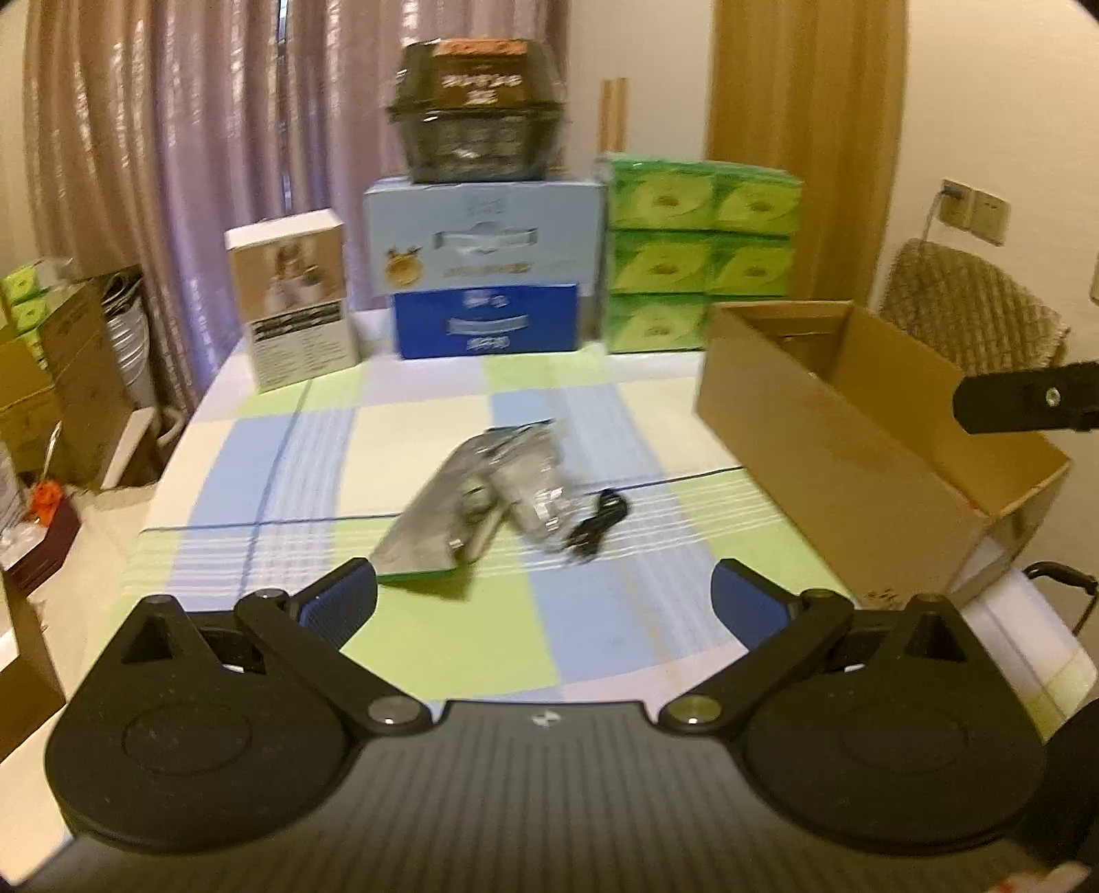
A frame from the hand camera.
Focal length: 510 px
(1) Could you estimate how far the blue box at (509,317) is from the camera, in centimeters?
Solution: 61.3
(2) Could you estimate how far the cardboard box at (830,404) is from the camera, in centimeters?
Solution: 33.7
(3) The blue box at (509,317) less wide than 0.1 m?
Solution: yes
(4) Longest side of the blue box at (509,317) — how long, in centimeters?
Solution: 22.7
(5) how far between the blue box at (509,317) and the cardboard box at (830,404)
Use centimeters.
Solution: 39.5
